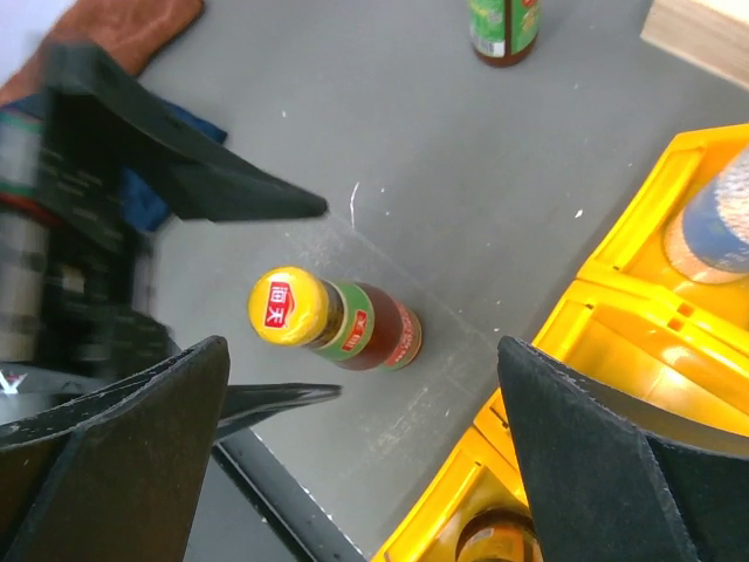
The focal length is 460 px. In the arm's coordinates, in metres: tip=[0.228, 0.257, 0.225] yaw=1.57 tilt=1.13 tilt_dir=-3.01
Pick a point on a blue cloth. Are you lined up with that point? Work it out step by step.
Blue cloth: at (144, 210)
Spot straight below the gripper: (440, 376)
Offset right in the picture: about -0.271 m
Offset up in the picture: about 0.154 m
Picture right, in the arm's axes = (cos(yaw), sin(yaw)) = (cos(1.57), sin(1.57)) = (0.001, 1.000)
Picture up, in the arm's axes = (-sin(yaw), cos(yaw)) = (-1.000, 0.001)
Move = offset right * picture right + offset up * picture up = -0.271 * (0.001, 1.000) + 0.154 * (-1.000, 0.001) = (-0.154, -0.271) m
New position = tip + move = (0.228, 0.257) + (-0.154, -0.271) = (0.074, -0.014) m
Length of the move = sqrt((-0.154)^2 + (-0.271)^2) = 0.312 m
Lined up (within 0.02 m)? 0.312 >= 0.02, so no
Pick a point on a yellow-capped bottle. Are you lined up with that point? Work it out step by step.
Yellow-capped bottle: at (349, 322)
Spot straight below the gripper: (440, 376)
Offset right in the picture: about -0.023 m
Offset up in the picture: about 0.018 m
Picture right, in the arm's axes = (cos(yaw), sin(yaw)) = (cos(1.57), sin(1.57)) = (0.001, 1.000)
Picture up, in the arm's axes = (-sin(yaw), cos(yaw)) = (-1.000, 0.001)
Move = offset right * picture right + offset up * picture up = -0.023 * (0.001, 1.000) + 0.018 * (-1.000, 0.001) = (-0.018, -0.023) m
New position = tip + move = (0.228, 0.257) + (-0.018, -0.023) = (0.210, 0.234) m
Length of the move = sqrt((-0.018)^2 + (-0.023)^2) = 0.029 m
Lined up (within 0.02 m)? 0.029 >= 0.02, so no
